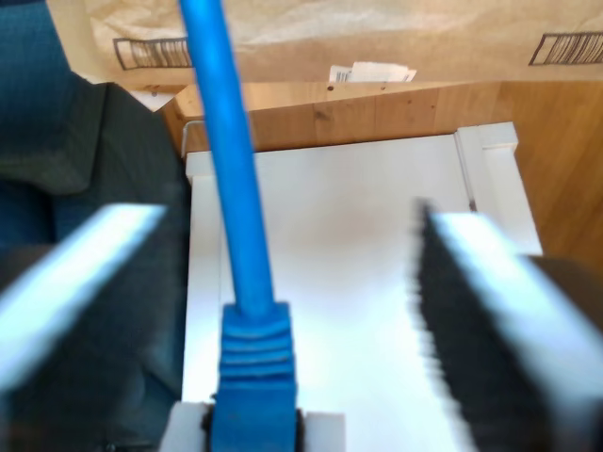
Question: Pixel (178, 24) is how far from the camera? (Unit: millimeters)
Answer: 447 millimeters.

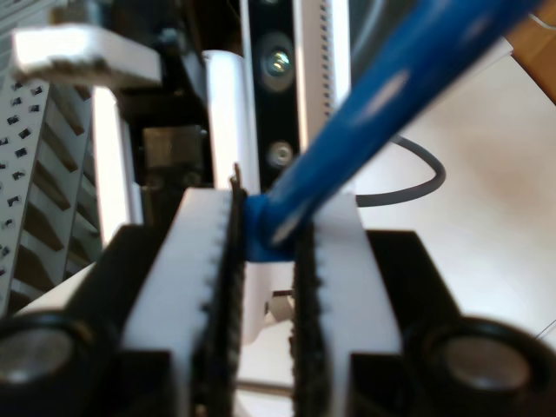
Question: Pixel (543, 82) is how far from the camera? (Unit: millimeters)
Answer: 1876 millimeters.

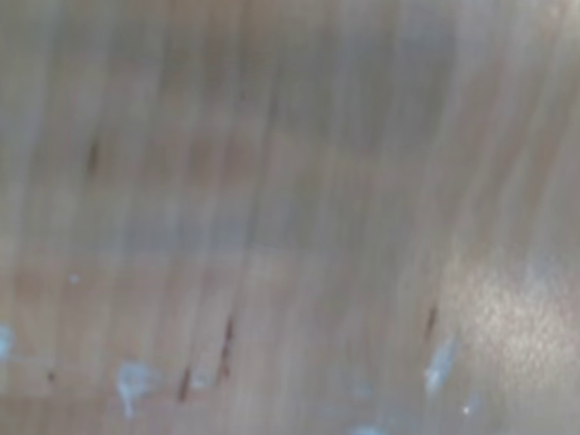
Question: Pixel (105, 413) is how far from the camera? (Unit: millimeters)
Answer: 122 millimeters.

